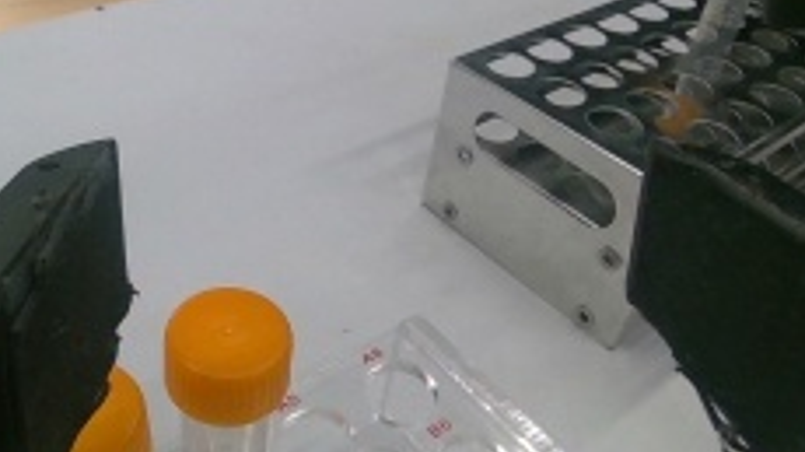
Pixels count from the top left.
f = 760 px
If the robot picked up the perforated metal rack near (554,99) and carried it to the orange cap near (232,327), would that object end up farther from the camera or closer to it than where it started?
closer

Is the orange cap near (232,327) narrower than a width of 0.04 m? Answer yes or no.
Yes.

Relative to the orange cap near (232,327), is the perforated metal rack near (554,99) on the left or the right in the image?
right

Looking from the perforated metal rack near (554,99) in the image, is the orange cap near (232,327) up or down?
down

